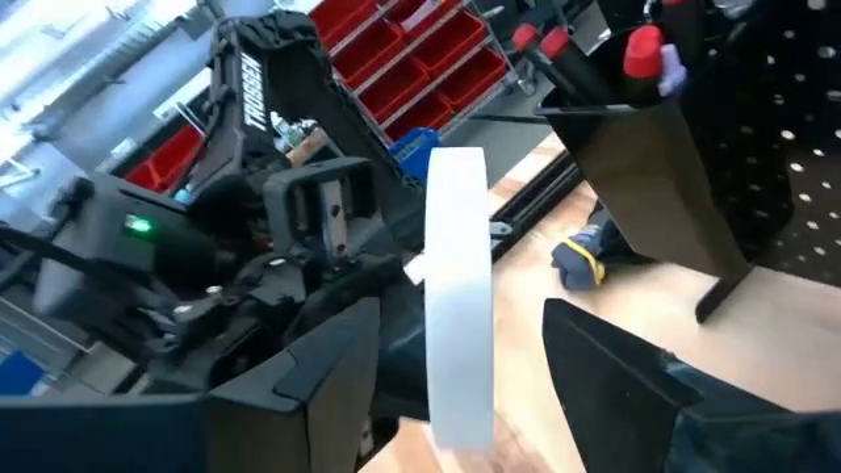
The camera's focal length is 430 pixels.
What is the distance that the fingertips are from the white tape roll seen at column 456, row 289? Something like 1.1 cm.
